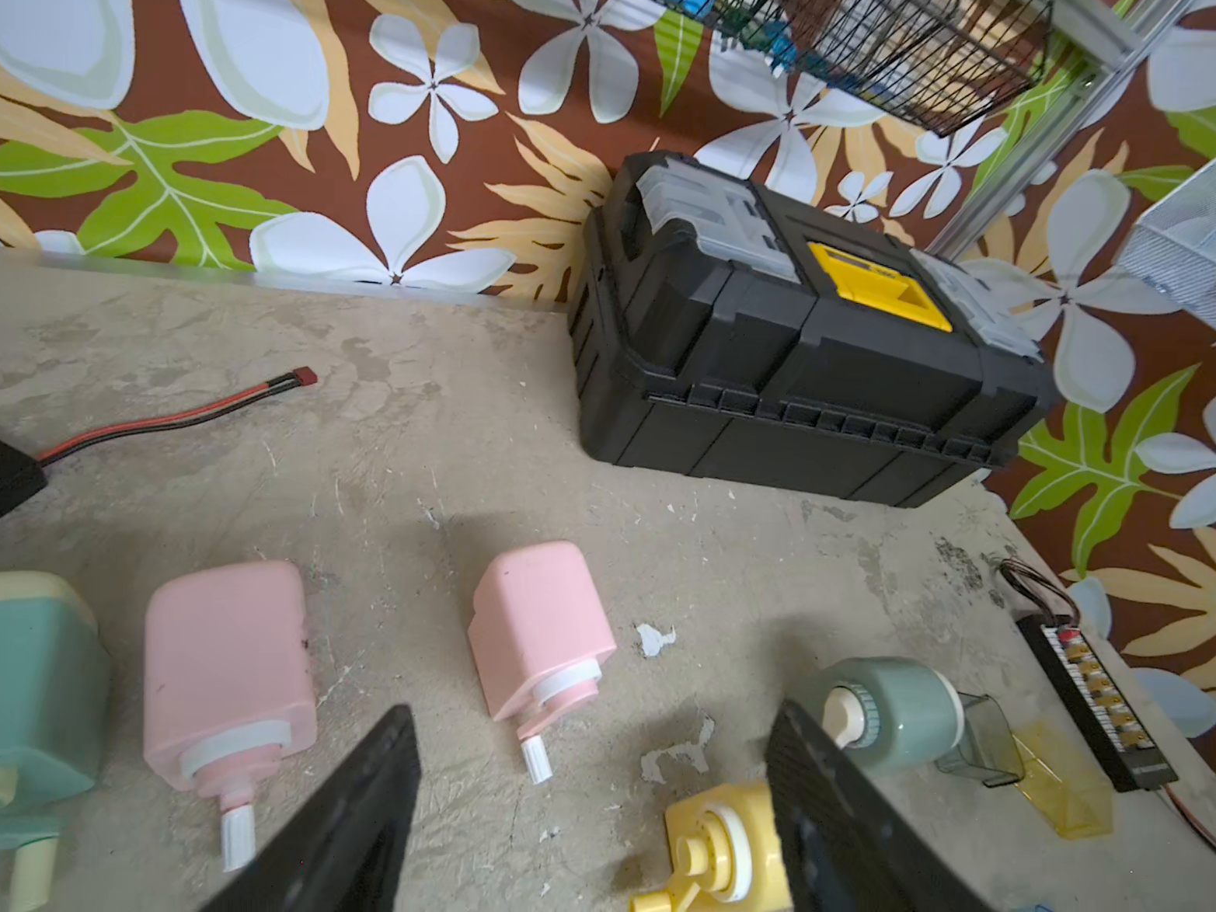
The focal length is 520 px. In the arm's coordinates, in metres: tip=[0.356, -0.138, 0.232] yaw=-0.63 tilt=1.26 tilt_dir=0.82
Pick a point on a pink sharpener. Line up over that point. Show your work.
Pink sharpener: at (231, 703)
Going straight down, the gripper lands at: (429, 883)
Gap right in the picture ≈ -0.092 m
Gap up in the picture ≈ 0.038 m
Picture right, in the arm's axes = (cos(yaw), sin(yaw)) = (cos(-0.63), sin(-0.63)) = (0.808, -0.589)
Picture up, in the arm's axes = (-sin(yaw), cos(yaw)) = (0.589, 0.808)
Move = gap right × picture right + gap up × picture up = -0.092 × (0.808, -0.589) + 0.038 × (0.589, 0.808) = (-0.052, 0.085) m
Target = tip + move = (0.356, -0.138) + (-0.052, 0.085) = (0.304, -0.053) m
Length of the move = √((-0.052)² + 0.085²) = 0.100 m
Already lined up (within 0.02 m)? 0.100 ≥ 0.02, so no
